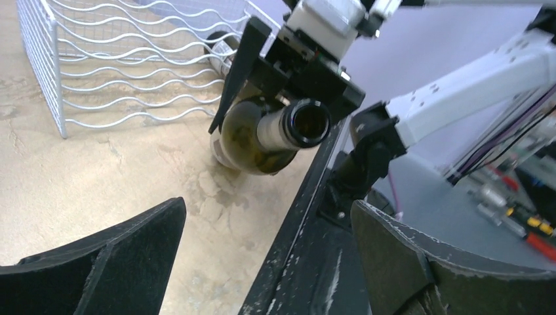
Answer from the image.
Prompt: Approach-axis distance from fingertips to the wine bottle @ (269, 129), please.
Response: 0.065 m

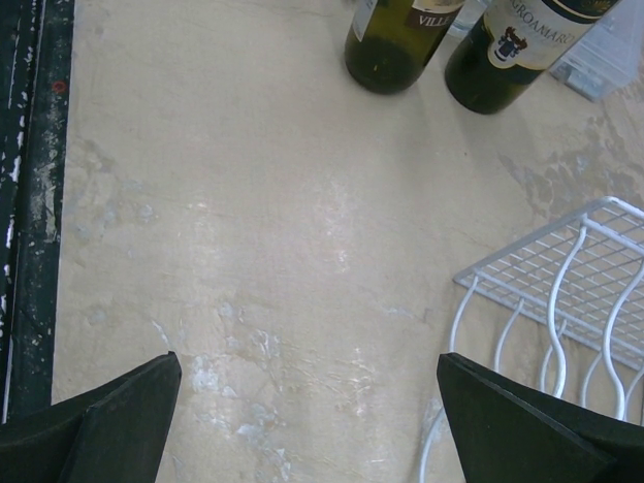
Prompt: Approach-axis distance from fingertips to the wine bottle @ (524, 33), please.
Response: 0.281 m

